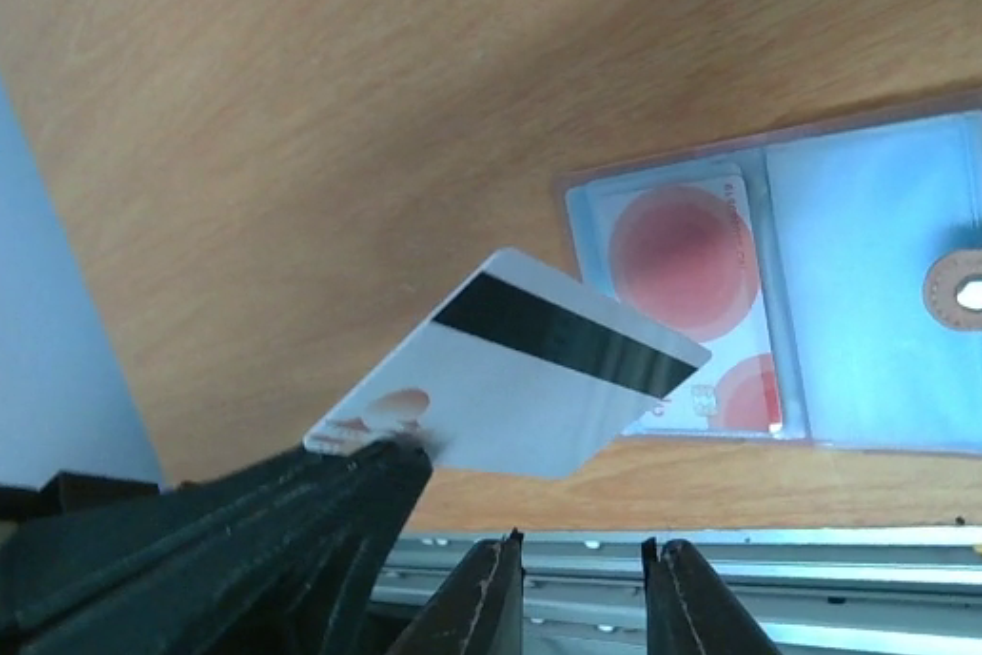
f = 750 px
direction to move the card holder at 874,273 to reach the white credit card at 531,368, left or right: left
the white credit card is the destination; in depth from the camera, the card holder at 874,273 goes closer
